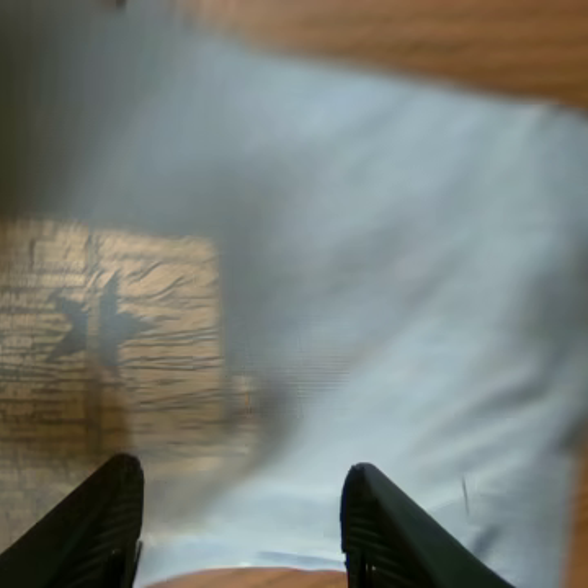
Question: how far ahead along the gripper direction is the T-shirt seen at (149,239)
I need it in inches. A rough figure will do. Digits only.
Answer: 3

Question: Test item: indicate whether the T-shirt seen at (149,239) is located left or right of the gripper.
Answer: left

